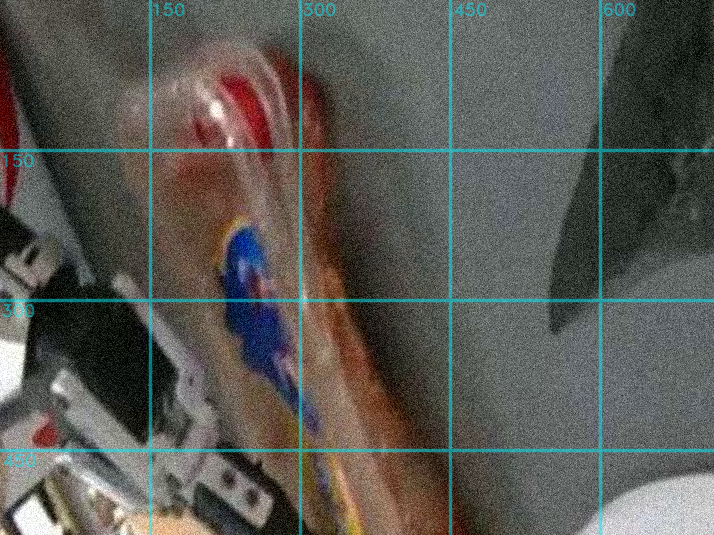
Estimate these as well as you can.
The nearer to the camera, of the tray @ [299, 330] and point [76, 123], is the tray @ [299, 330].
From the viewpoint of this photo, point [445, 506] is 10.7 inches away.
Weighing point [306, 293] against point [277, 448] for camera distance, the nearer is point [306, 293].
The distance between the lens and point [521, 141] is 7.1 inches.
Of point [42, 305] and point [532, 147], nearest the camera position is point [532, 147].
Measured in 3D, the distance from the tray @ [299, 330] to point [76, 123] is 9.2 inches.
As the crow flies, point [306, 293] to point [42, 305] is 4.1 inches.
